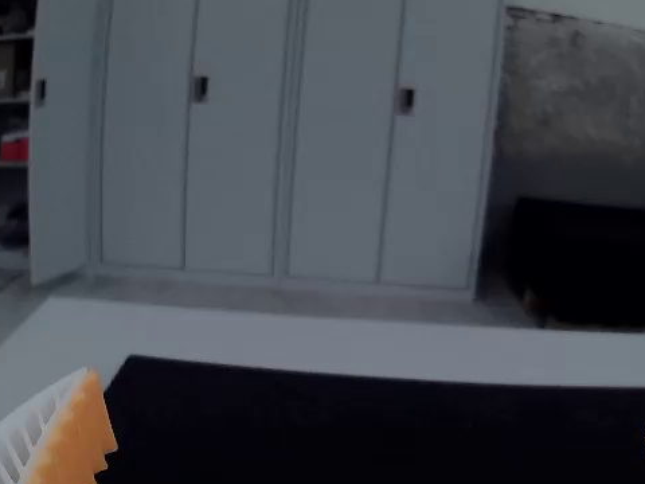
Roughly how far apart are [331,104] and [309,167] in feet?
1.064

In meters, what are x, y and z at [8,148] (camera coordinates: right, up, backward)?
(-1.734, 0.520, -3.645)

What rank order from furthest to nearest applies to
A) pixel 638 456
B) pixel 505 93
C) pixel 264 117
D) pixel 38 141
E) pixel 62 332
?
pixel 505 93 → pixel 264 117 → pixel 38 141 → pixel 62 332 → pixel 638 456

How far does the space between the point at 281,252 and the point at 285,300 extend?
0.839ft

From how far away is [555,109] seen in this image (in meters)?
3.965

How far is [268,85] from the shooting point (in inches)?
137.08

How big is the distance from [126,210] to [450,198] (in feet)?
5.372

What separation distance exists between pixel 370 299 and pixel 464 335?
256.3 cm

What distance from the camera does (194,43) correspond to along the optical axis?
3448 millimetres

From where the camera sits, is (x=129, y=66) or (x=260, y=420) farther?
(x=129, y=66)

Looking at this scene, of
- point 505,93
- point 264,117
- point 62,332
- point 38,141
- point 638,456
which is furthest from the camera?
point 505,93

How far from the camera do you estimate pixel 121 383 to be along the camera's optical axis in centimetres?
85.7

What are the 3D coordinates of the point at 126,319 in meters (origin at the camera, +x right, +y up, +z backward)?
(-0.310, -0.119, -1.122)

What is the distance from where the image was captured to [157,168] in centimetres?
361.2

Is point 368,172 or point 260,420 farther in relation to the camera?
point 368,172

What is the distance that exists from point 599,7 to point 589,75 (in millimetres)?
424

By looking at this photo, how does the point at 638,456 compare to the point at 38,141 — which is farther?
the point at 38,141

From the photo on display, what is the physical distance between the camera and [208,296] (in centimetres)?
356.2

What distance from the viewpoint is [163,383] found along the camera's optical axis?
87.0 cm

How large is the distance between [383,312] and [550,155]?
1.388 m

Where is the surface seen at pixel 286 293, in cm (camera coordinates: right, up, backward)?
(-17.7, -25.5, -367.6)

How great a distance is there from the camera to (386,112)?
3.486m

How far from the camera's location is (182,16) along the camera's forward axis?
3.417 m
